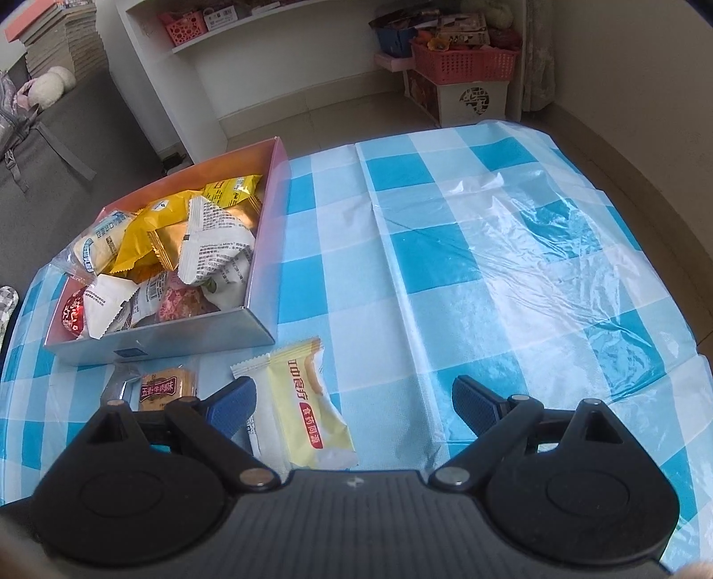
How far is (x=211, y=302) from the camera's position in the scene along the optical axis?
212 mm

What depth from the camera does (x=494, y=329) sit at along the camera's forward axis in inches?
7.62

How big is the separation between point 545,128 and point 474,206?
880mm

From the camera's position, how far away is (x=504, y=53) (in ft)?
2.074

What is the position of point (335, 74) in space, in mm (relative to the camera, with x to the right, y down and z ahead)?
(-66, -829, 992)

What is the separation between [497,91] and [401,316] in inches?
36.77

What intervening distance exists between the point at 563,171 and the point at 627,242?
101 mm

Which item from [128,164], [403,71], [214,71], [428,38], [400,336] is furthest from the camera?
[403,71]

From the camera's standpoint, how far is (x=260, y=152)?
291 mm

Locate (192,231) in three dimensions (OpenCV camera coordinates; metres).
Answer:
(-0.103, -0.046, 0.191)

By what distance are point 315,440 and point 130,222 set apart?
247mm

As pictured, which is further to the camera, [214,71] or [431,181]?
[214,71]

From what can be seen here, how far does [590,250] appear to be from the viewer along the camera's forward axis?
0.208 meters

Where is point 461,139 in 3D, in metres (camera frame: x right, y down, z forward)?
(0.116, -0.177, 0.314)

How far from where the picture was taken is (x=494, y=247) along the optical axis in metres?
0.226

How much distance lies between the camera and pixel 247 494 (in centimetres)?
5.3

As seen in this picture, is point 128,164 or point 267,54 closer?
point 128,164

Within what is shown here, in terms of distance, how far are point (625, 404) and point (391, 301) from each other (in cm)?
17.3

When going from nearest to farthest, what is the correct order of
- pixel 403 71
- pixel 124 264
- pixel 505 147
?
pixel 124 264
pixel 505 147
pixel 403 71

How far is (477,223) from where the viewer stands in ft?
0.790

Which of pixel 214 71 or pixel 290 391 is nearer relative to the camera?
pixel 290 391

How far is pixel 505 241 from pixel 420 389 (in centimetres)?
13.0

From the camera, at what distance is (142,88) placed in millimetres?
768
